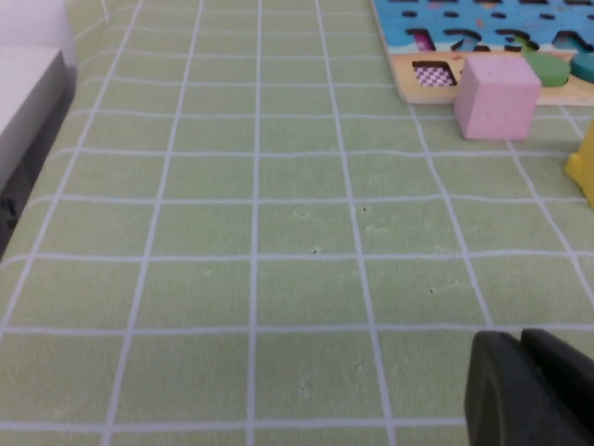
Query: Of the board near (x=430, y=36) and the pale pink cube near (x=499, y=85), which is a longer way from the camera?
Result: the board
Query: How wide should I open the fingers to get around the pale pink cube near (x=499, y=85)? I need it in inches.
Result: about 1.8 in
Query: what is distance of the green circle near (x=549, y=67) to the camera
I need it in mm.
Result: about 385 mm
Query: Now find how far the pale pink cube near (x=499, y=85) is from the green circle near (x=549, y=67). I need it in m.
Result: about 0.100 m
